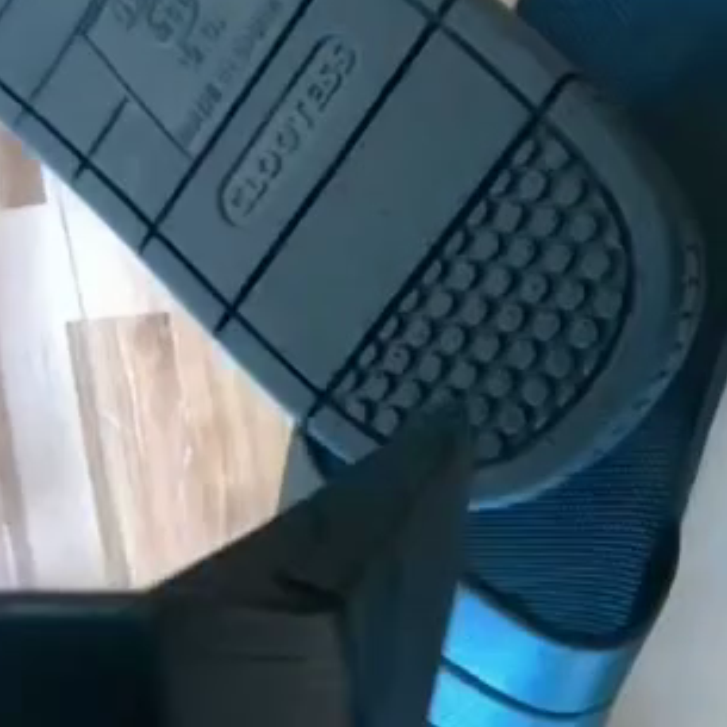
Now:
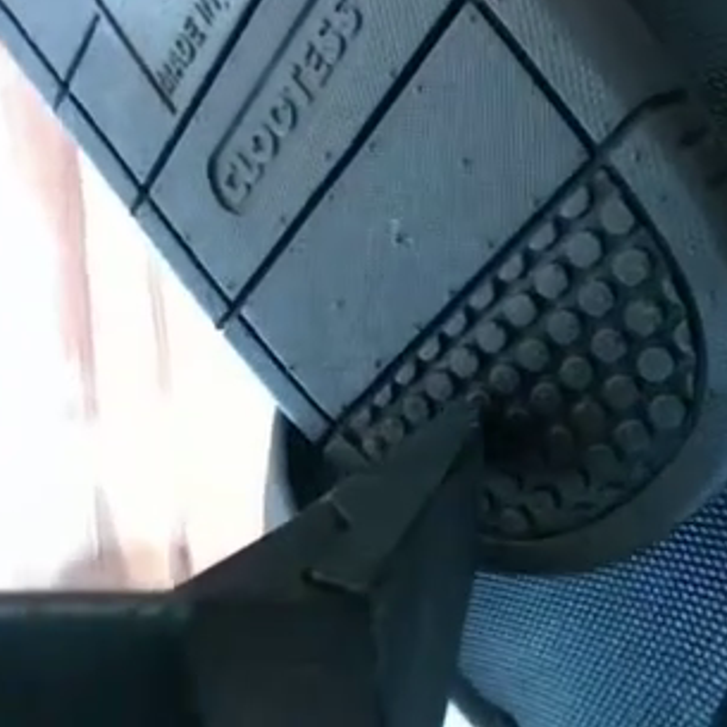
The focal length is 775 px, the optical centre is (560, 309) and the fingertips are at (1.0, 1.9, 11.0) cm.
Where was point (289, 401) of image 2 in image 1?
[280, 386]
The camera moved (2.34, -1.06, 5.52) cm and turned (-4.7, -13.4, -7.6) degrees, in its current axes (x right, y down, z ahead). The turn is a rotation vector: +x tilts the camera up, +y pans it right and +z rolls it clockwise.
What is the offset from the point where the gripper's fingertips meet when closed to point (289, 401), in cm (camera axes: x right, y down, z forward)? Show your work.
Same point in image 1: (280, 386)
Lens distortion: small
Corrected for the turn = (280, 386) rotated by (4.7, 13.4, 7.6) degrees = (469, 296)
Disparity in x = 469 - 289 = 180 px
Pixels from centre = 469 - 560 = -91 px
Depth = (focal length * move right - pixels from centre * move ahead) / disparity = (775 * 2.34 - (-91) * 5.52) / 180 = (1813.5 - (-502.32)) / 180 = 2315.82 / 180 = 12.9 cm
Right of the camera = (x - centre x) * depth / focal length = (289 - 560) * 12.9 / 775 = -4.5 cm
Down from the camera = (y - centre y) * depth / focal length = (401 - 309) * 12.9 / 775 = 1.5 cm
From the fingertips = (right, down, depth) - fingertips = (-4.5, 1.5, 12.9) - (1.0, 1.9, 11.0) = (-5.5, -0.4, 1.9) cm
Would the fingertips close on that exact spot? no
